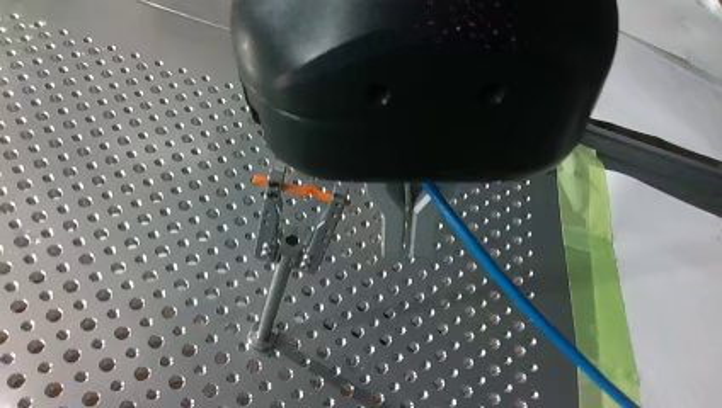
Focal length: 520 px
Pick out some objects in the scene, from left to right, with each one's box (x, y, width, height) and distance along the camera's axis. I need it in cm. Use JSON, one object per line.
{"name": "metal clamp stand", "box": [250, 168, 96, 180], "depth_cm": 23.8}
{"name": "green tape", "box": [559, 148, 81, 260], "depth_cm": 41.3}

